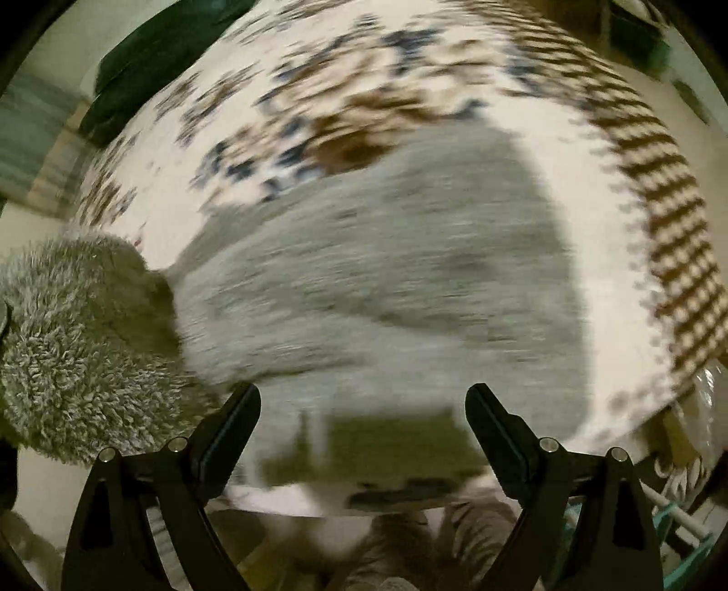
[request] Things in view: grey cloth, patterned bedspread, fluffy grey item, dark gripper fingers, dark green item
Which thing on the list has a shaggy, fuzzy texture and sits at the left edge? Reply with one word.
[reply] Fluffy
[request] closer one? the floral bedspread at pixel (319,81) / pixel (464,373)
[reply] pixel (464,373)
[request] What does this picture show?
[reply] It shows a gripper's two black fingers in front of a grey cloth laid out on a flower-patterned bed cover, with a fluffy grey item to the left.
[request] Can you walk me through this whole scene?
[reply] A grey piece of fabric is spread out on a cream bed cover with brown and blue flowers and a brown-and-white patterned border. A fluffy grey item is at the left, a dark green one lies near the top left, and various things are on the floor around the bed. Two black gripper fingers reach in from the bottom, and someone's legs or feet seem to be visible below the bed's edge.
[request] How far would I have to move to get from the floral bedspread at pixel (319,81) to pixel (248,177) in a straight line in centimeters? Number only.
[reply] 15
